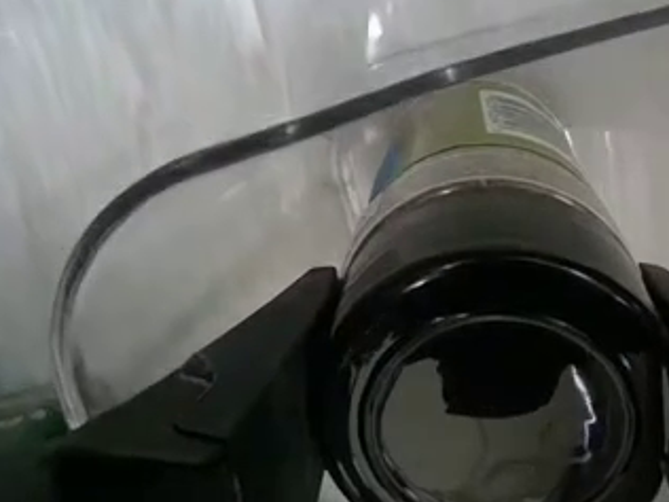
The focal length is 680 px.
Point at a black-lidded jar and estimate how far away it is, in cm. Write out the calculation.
Location: (490, 382)
Opposite edges: (335, 320), (657, 320)
Size in the image = 657 − 335 = 322 px
Real size ≈ 3.9 cm
Distance from the camera = focal length × real size ÷ size in the image = 680 × 3.9 ÷ 322 = 8.2 cm
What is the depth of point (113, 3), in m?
0.17
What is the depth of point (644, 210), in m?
0.18
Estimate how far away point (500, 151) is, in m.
0.11
